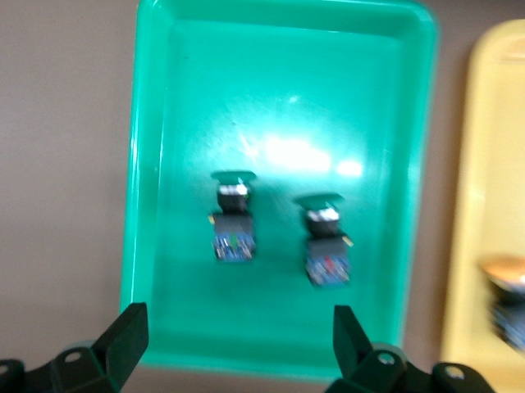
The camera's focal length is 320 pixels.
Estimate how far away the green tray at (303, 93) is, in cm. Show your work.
Real span ~ 25.2 cm
Edges: (128, 176), (418, 193)
Span in the image = sqrt((418 - 128)**2 + (193 - 176)**2) = 290 px
Distance = focal length * real span / span in the image = 320 * 25.2 / 290 = 27.8 cm
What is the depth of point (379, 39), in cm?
28.7
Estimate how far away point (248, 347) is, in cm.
30.0
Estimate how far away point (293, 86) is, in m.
0.291
